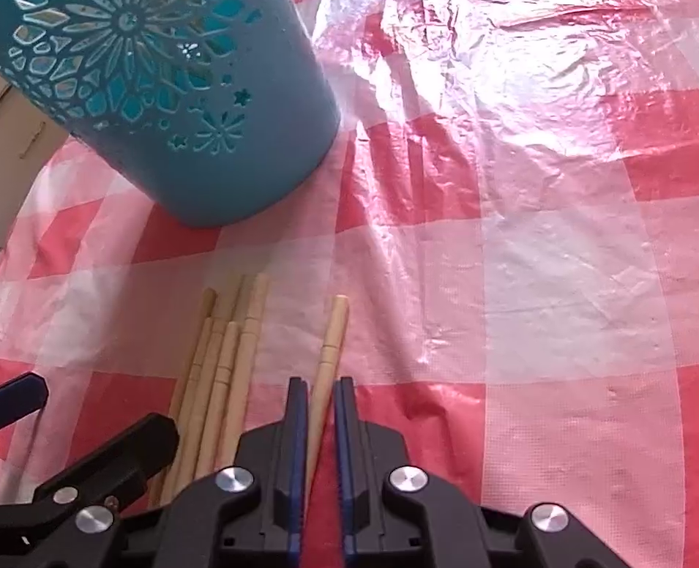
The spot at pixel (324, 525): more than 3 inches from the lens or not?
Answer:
Yes
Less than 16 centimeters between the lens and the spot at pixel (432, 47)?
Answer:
No
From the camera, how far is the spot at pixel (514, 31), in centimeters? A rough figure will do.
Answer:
Approx. 20 centimeters
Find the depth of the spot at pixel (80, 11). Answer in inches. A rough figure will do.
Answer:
Approx. 4 inches
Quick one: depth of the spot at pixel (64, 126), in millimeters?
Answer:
Approx. 141 millimeters
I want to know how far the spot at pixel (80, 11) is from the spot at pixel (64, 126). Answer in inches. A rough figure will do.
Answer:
Approx. 2 inches
